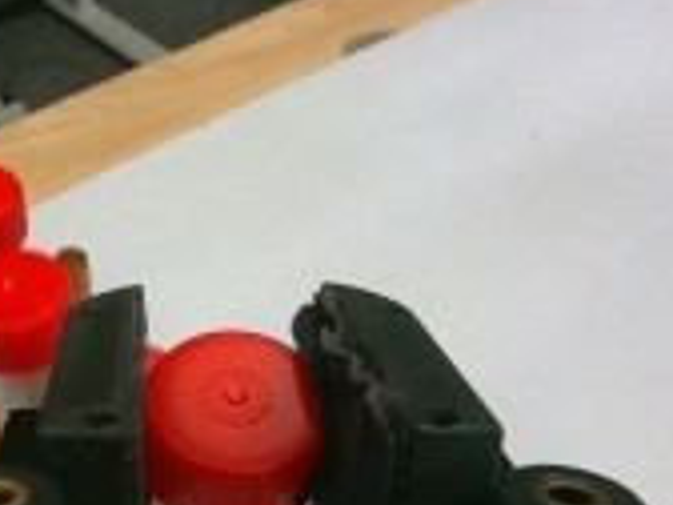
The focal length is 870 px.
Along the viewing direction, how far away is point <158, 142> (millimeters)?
It's about 447 millimeters away.
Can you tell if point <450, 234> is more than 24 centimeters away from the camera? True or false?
true
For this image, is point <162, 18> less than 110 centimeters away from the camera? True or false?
false
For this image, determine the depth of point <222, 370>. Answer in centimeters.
About 9.1 centimeters from the camera.
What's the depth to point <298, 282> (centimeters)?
34.4 centimeters or so.
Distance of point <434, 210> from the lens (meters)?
Depth: 0.387 meters.
